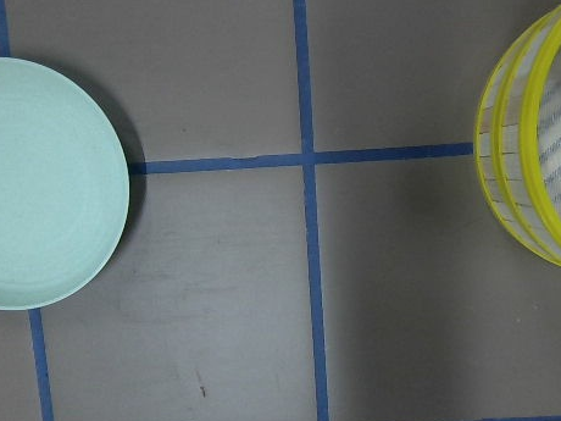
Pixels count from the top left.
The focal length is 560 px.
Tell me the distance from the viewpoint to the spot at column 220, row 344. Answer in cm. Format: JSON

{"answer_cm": 48.6}

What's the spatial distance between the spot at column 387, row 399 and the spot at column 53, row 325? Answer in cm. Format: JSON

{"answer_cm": 29.5}

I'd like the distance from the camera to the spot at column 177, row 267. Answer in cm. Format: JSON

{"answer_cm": 48.4}

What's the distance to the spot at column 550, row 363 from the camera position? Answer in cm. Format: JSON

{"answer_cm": 46.1}

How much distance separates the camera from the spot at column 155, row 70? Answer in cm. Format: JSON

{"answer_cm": 47.2}

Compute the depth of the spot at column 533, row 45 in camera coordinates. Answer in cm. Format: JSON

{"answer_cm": 35.4}

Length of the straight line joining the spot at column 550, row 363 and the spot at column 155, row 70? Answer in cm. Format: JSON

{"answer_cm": 41.1}

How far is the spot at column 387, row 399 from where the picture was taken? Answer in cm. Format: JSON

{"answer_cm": 47.7}

